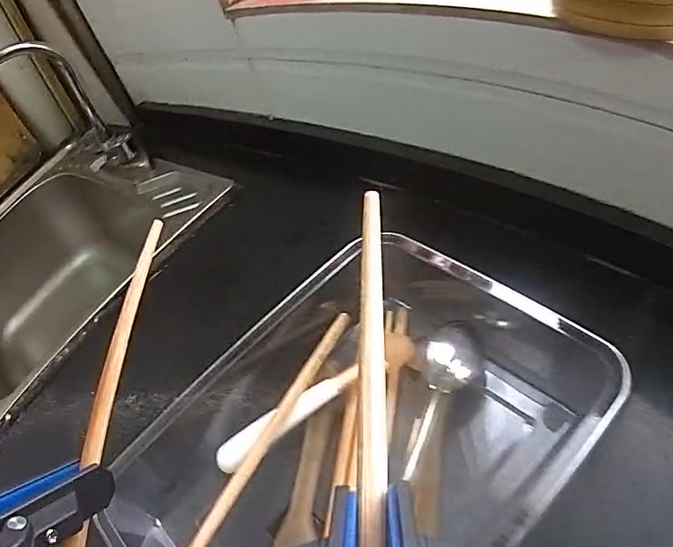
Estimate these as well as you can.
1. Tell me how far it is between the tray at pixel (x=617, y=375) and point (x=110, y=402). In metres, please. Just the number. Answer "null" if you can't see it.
0.240
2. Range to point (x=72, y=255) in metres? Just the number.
0.832
